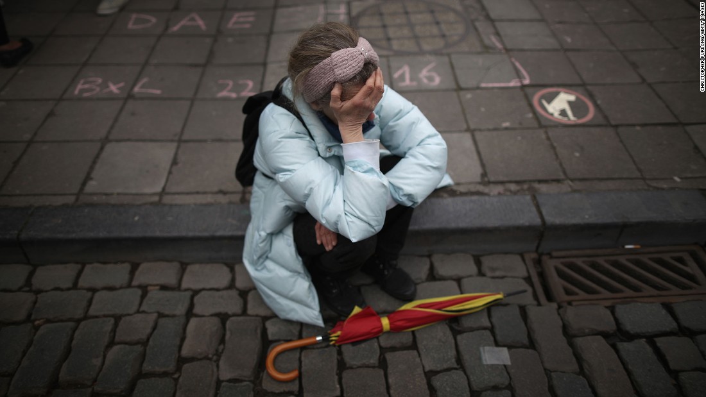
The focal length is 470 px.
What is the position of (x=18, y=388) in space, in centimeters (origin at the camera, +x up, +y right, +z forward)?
(-90, -158, 222)

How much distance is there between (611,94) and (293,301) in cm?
297

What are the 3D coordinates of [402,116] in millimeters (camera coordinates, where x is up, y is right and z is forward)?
(416, 252, 2377)

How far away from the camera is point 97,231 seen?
2738 millimetres

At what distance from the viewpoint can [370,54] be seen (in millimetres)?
1881

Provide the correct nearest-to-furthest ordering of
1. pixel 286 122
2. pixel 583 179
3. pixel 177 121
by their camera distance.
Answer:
pixel 286 122 < pixel 583 179 < pixel 177 121

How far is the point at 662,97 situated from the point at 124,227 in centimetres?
396

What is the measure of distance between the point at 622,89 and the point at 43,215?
4219 millimetres

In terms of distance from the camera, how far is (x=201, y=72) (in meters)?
4.07

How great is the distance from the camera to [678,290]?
262 cm

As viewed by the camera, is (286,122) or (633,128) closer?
(286,122)

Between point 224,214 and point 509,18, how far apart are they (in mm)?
3513

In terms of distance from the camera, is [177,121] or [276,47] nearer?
[177,121]

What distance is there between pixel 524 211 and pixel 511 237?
17 cm

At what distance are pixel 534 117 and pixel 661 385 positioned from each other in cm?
198

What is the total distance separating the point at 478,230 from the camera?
277 centimetres

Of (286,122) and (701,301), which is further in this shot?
(701,301)

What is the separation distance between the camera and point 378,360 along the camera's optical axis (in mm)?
2361

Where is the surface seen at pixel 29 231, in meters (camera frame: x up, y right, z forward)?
(-0.19, -1.88, 2.72)

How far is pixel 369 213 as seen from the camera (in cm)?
203

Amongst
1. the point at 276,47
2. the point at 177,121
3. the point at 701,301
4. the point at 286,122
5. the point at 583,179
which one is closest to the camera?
the point at 286,122

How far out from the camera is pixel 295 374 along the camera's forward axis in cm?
229

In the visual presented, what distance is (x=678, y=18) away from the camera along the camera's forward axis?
4594 mm
